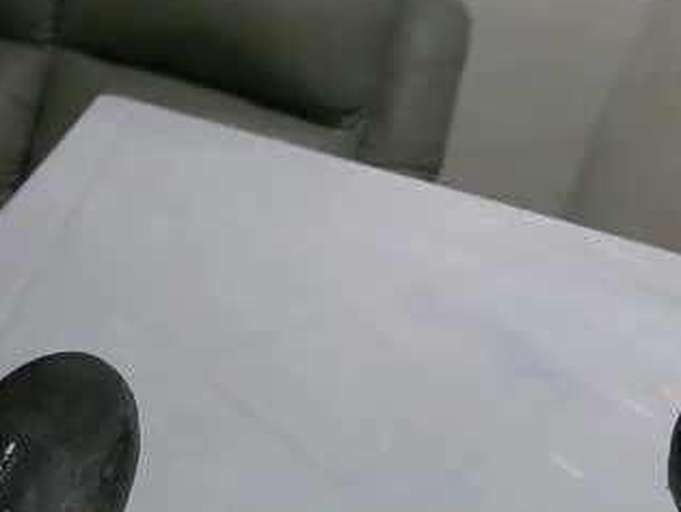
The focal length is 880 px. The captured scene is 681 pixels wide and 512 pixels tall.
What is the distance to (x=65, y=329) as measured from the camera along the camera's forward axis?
0.331 metres

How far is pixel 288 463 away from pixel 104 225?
212mm

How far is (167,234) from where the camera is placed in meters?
0.476

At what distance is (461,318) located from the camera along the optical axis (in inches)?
19.53

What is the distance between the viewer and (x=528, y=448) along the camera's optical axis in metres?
0.362

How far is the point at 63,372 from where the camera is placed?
9.2 centimetres

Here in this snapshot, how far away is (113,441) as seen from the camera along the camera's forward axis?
90 millimetres

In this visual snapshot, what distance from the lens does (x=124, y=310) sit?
0.364 metres

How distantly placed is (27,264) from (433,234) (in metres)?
0.359

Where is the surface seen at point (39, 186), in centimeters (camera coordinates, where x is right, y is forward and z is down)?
(-16.2, 48.2, -3.7)

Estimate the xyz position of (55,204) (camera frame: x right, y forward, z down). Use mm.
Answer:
(-148, 463, -27)

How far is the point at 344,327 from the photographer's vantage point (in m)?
0.425

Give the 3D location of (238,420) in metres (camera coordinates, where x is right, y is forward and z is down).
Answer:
(-0.035, 0.308, 0.058)

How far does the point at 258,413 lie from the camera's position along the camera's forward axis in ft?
1.039
